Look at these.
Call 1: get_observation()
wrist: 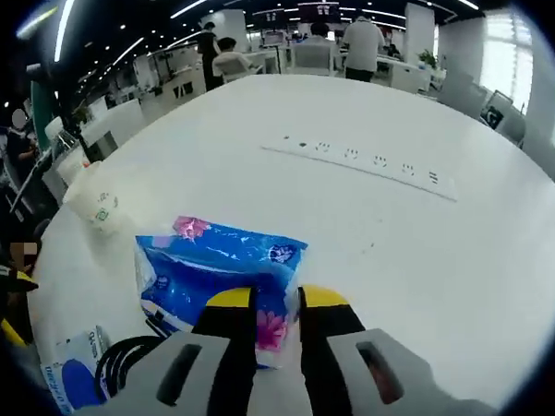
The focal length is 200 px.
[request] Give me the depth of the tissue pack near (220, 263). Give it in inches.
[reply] 4.6
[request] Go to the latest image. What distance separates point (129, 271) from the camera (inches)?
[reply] 6.0
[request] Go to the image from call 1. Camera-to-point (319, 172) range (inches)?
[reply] 8.8
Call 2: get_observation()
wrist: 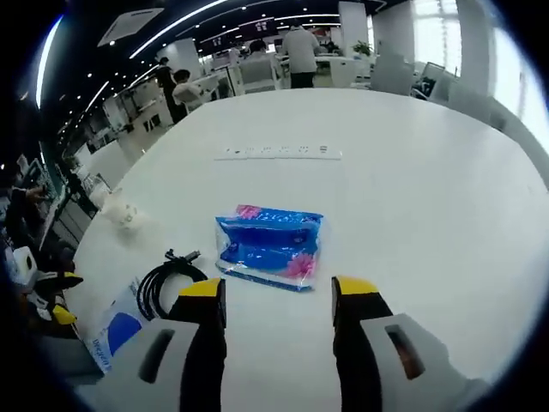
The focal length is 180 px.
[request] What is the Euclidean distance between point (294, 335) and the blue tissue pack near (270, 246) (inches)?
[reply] 4.2
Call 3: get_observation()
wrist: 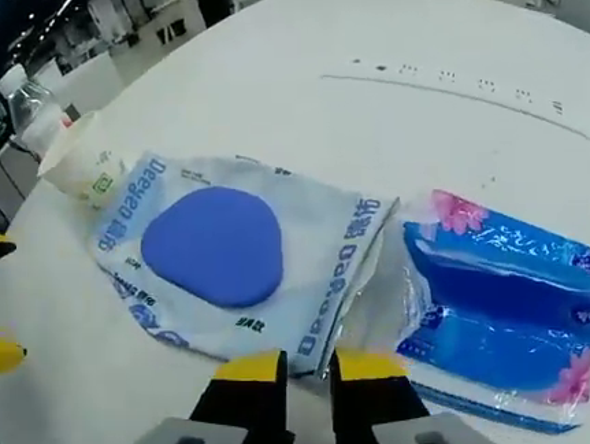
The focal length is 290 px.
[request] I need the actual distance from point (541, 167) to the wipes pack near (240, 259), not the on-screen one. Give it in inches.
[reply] 8.7
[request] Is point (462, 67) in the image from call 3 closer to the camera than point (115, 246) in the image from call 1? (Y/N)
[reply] N
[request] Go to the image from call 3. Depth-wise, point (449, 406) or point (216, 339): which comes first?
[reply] point (449, 406)
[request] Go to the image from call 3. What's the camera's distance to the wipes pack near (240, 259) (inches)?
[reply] 6.1
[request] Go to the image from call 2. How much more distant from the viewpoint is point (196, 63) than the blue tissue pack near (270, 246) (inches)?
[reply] 113.4
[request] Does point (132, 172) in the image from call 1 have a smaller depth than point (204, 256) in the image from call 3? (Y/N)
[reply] N
